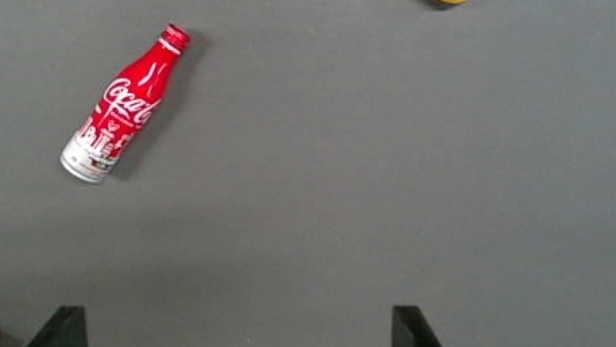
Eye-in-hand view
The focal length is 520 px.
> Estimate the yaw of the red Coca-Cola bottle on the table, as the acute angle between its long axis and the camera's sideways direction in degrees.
51
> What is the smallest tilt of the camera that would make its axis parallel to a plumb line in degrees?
13
